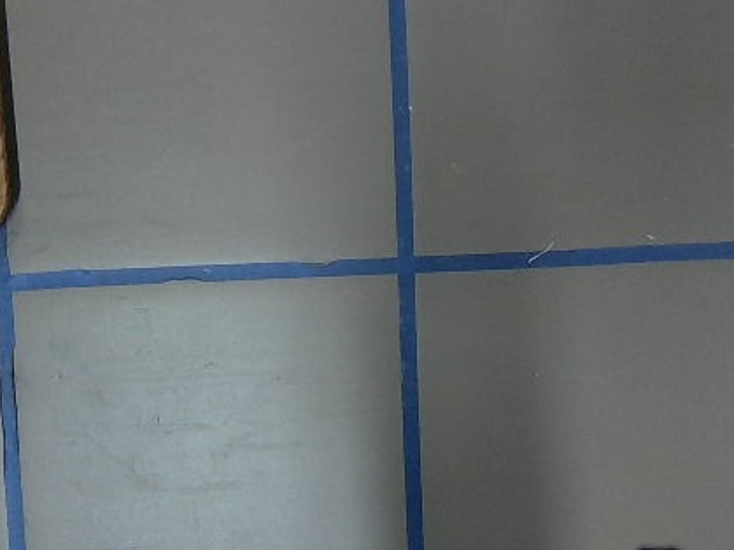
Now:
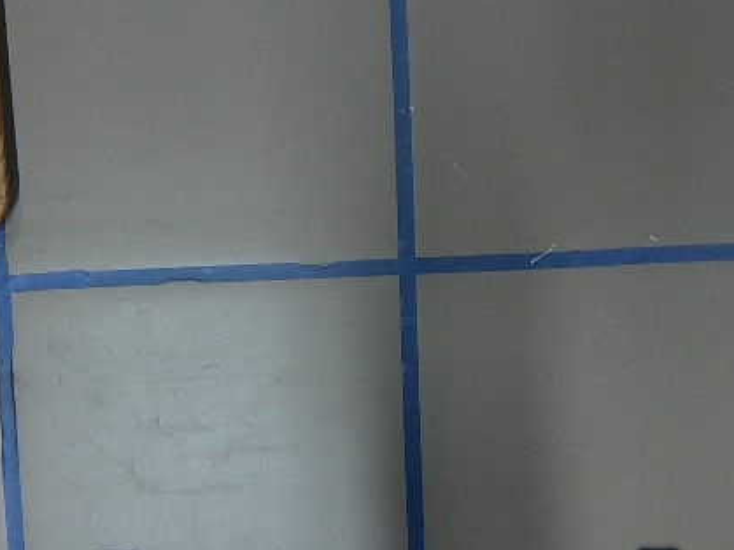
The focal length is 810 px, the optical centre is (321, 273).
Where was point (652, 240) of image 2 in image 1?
[650, 239]
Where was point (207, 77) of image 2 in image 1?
[207, 77]
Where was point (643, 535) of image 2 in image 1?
[643, 534]
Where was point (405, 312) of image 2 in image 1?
[404, 311]
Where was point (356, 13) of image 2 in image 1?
[355, 13]
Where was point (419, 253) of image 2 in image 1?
[418, 251]
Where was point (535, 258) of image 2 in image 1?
[533, 256]
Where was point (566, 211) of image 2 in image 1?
[564, 209]
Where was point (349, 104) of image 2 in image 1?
[348, 103]
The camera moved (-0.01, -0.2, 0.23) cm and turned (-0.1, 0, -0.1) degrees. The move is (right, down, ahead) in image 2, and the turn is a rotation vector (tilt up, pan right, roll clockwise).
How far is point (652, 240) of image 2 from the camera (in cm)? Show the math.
Same point in image 1: (650, 239)
Lens distortion: small
Without the rotation = (650, 239) rotated by (0.1, 0, 0.1) degrees = (650, 238)
Shift in x = 650 - 652 = -2 px, too small to triangulate
Estimated depth ≈ 47.7 cm
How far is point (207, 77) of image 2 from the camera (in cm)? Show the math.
Same point in image 1: (207, 77)
Lens distortion: small
Without the rotation = (207, 77) rotated by (0.1, 0, 0.1) degrees = (207, 75)
Shift in y = 75 - 77 = -2 px, too small to triangulate
Estimated depth ≈ 47.6 cm
